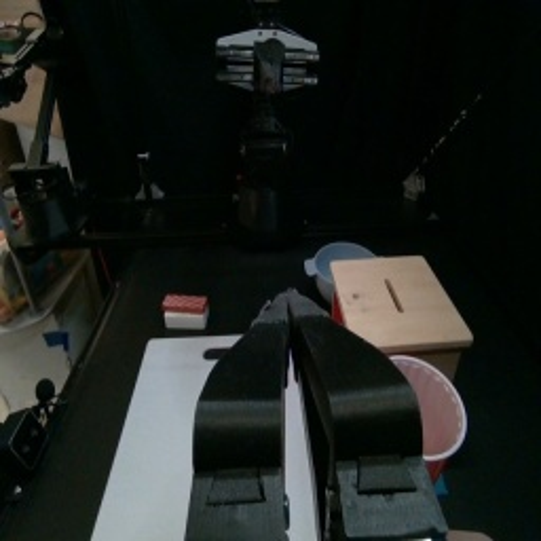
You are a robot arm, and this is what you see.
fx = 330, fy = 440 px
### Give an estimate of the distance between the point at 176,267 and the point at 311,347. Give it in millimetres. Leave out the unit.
670

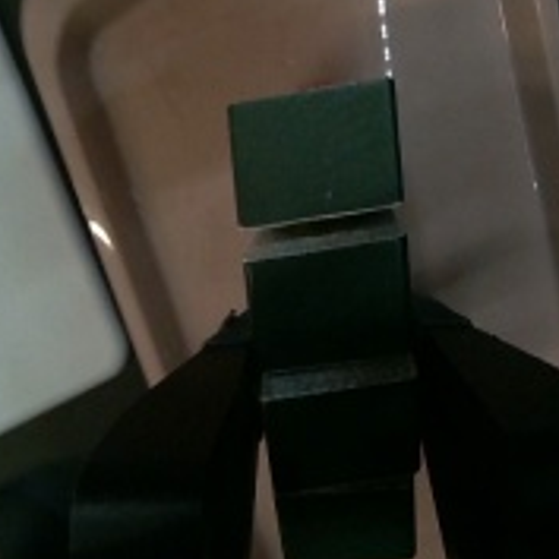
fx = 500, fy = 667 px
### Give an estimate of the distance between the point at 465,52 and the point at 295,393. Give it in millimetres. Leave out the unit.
110

